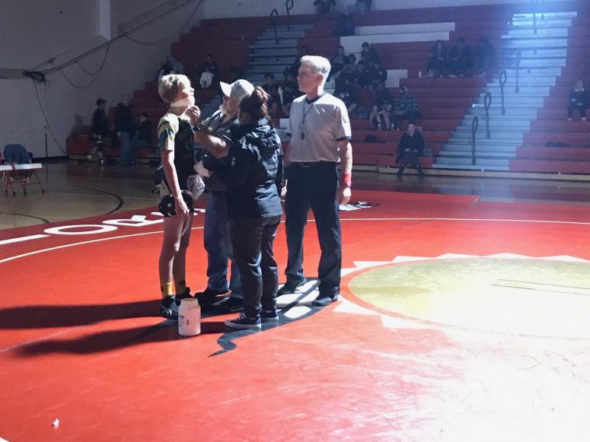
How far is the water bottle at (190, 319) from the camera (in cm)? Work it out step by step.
Endpoints: (188, 297), (188, 336)
True size ≈ 23.8 cm
Apparent size = 336 - 297 = 39 px
Focal length ≈ 770 px
Depth = focal length × true size / apparent size = 770 × 23.8 / 39 = 469.9 cm
